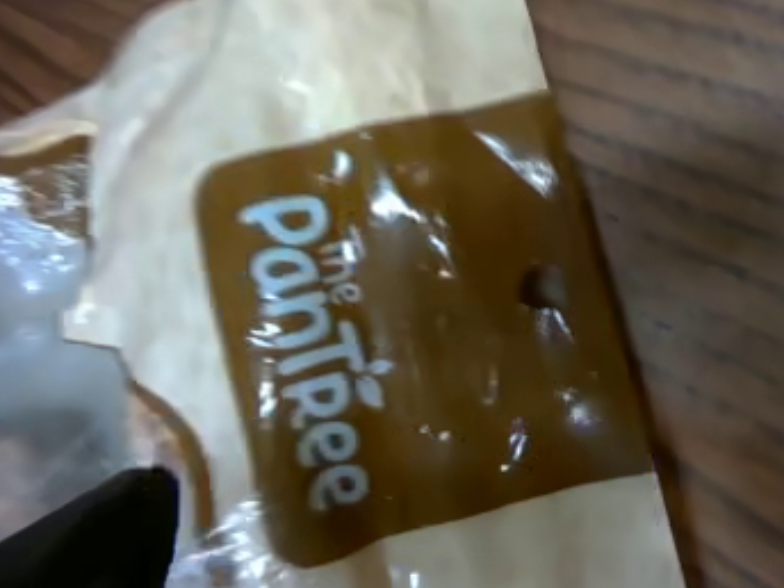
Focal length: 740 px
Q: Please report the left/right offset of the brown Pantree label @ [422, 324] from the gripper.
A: 0.5in left
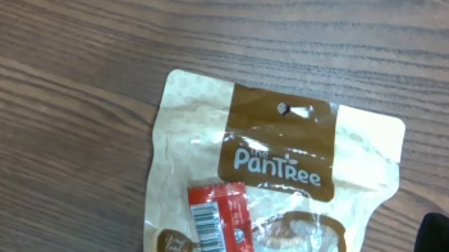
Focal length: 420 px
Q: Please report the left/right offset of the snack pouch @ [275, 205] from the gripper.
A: 2.0in right
